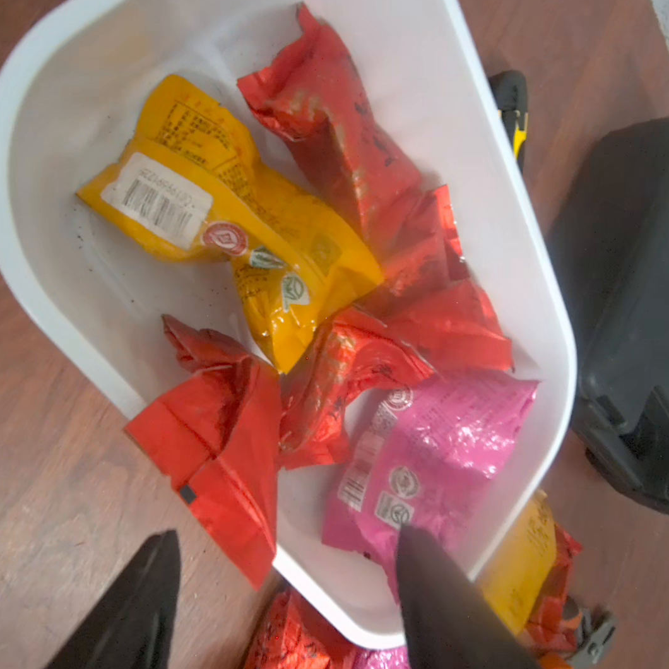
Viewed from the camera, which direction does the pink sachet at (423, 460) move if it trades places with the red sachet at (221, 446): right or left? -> Left
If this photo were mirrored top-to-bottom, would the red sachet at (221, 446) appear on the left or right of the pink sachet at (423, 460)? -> Left
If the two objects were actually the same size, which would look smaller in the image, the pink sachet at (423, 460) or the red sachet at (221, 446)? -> The pink sachet
